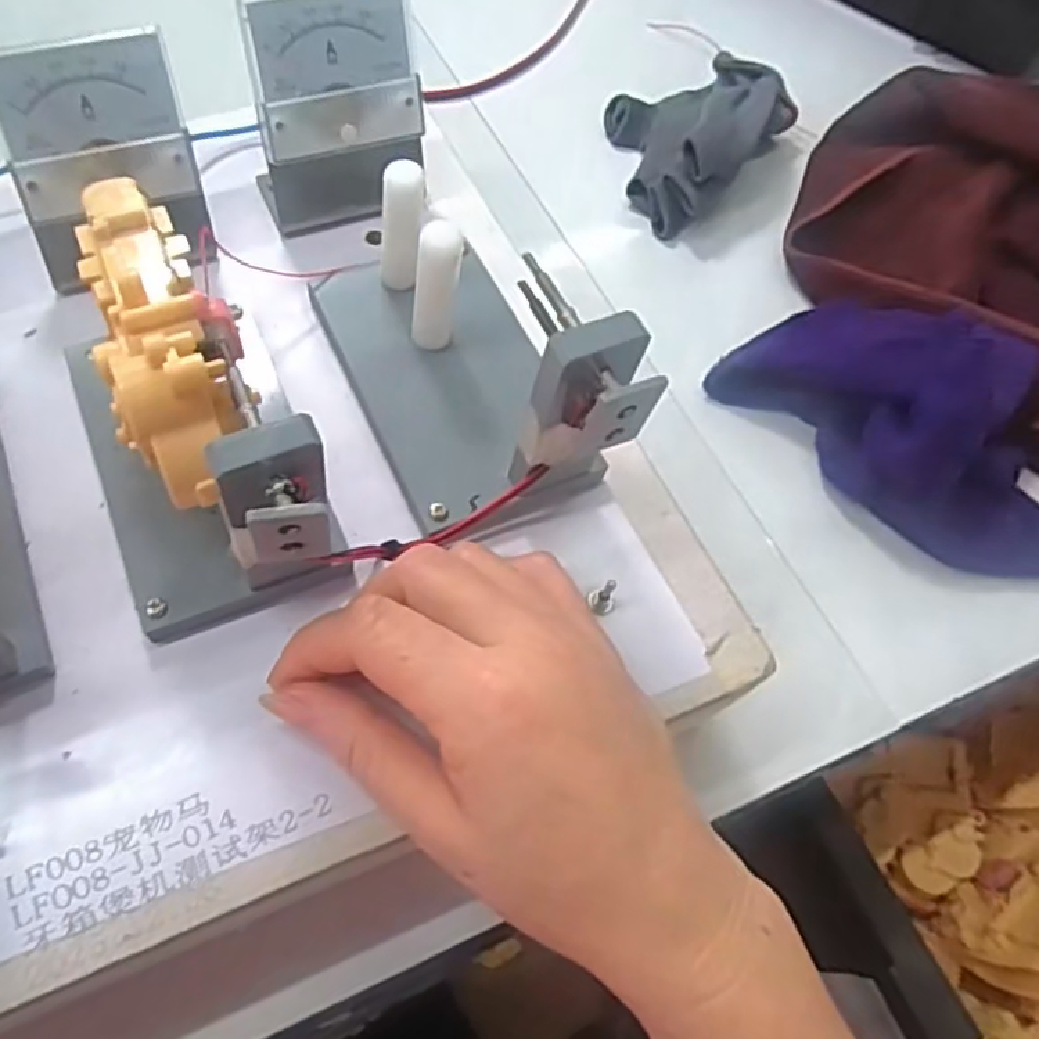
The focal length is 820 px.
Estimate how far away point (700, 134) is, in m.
0.43
